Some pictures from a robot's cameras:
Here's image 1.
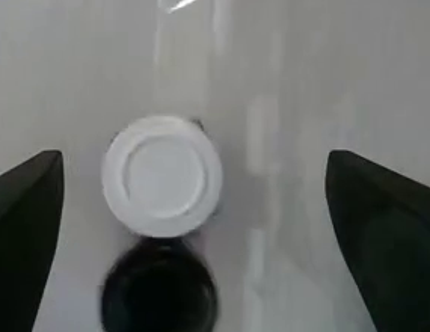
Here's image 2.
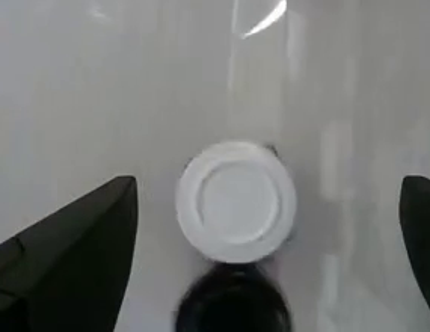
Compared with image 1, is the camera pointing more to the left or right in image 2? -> left
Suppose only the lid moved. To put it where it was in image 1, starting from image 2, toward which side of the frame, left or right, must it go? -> left
